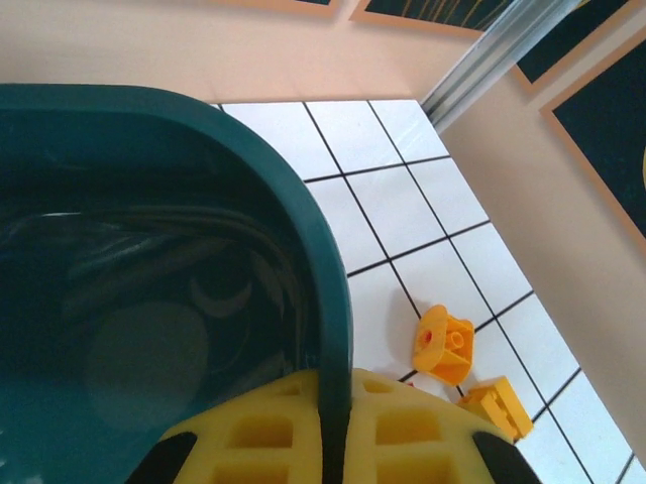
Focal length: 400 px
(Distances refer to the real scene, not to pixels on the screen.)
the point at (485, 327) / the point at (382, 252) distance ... 14 cm
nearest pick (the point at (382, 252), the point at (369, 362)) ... the point at (369, 362)
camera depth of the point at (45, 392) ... 12 cm
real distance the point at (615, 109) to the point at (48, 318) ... 54 cm
